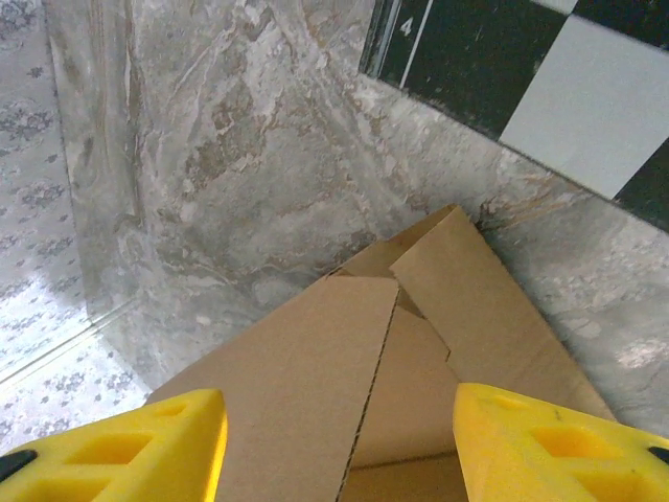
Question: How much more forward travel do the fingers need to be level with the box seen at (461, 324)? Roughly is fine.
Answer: 0.08 m

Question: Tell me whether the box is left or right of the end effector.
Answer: Right

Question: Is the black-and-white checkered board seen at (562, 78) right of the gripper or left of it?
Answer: Right

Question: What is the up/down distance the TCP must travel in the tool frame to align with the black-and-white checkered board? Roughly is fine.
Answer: 0.07 m up

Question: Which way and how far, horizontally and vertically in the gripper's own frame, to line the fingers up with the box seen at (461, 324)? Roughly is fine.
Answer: 0.05 m right and 0.03 m down

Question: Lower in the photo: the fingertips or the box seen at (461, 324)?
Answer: The fingertips

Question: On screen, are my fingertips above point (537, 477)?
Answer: Yes

